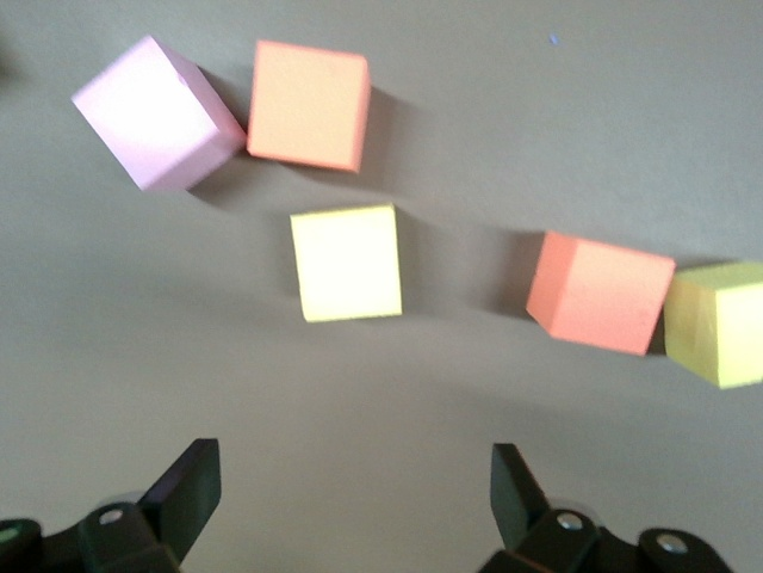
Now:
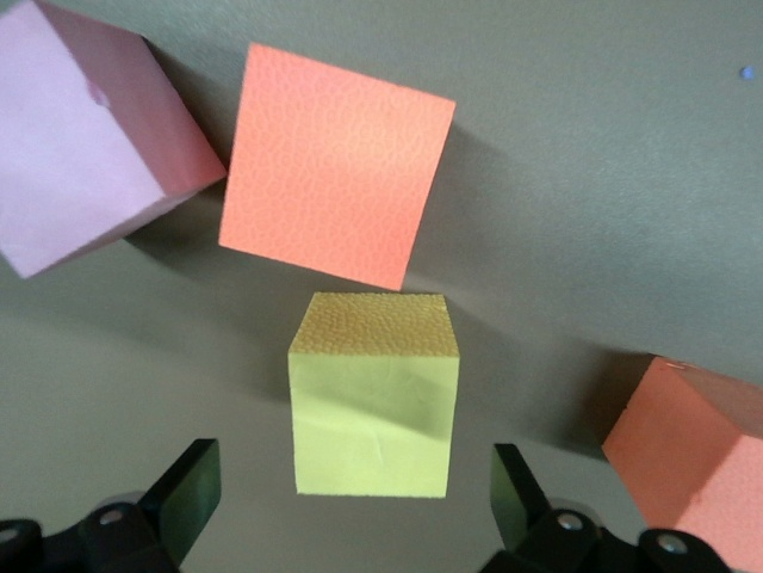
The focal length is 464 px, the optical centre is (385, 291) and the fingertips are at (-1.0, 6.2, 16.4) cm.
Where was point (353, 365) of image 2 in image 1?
[330, 220]
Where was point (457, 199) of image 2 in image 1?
[392, 138]
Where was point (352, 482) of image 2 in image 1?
[339, 308]
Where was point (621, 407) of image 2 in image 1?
[532, 274]
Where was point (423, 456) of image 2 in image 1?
[381, 280]
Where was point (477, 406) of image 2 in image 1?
[429, 284]
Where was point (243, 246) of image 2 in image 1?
[264, 149]
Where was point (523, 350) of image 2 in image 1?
[454, 239]
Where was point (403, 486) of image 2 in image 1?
[372, 306]
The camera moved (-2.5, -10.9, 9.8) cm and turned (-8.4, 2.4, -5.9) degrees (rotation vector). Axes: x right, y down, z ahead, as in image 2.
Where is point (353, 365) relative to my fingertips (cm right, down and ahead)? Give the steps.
In image 1: (330, 220)
Lens distortion: small
Corrected for the turn = (330, 220) rotated by (8.4, -2.4, 5.9) degrees = (319, 141)
Disparity in y = 141 - 365 = -224 px
Pixels from centre = 141 - 291 = -150 px
Depth = (focal length * move down - pixels from centre * move ahead) / disparity = (464 * (-10.9) - (-150) * 9.8) / (-224) = (-5057.6 - (-1470)) / (-224) = -3587.6 / (-224) = 16.0 cm
Right of the camera = (x - centre x) * depth / focal length = (353 - 385) * 16.0 / 464 = -1.1 cm
Down from the camera = (y - centre y) * depth / focal length = (365 - 291) * 16.0 / 464 = 2.6 cm
From the fingertips = (right, down, depth) - fingertips = (-1.1, 2.6, 16.0) - (-1.0, 6.2, 16.4) = (-0.1, -3.6, -0.4) cm
Would the fingertips close on that exact spot? no
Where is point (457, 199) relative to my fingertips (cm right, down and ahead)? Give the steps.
In image 1: (392, 138)
Lens distortion: small
Corrected for the turn = (392, 138) rotated by (8.4, -2.4, 5.9) degrees = (393, 59)
Disparity in y = 59 - 199 = -140 px
Pixels from centre = 59 - 291 = -232 px
Depth = (focal length * move down - pixels from centre * move ahead) / disparity = (464 * (-10.9) - (-232) * 9.8) / (-140) = (-5057.6 - (-2273.6)) / (-140) = -2784 / (-140) = 19.9 cm
Right of the camera = (x - centre x) * depth / focal length = (457 - 385) * 19.9 / 464 = 3.1 cm
Down from the camera = (y - centre y) * depth / focal length = (199 - 291) * 19.9 / 464 = -3.9 cm
From the fingertips = (right, down, depth) - fingertips = (3.1, -3.9, 19.9) - (-1.0, 6.2, 16.4) = (4.1, -10.1, 3.5) cm
Would the fingertips close on that exact spot? no
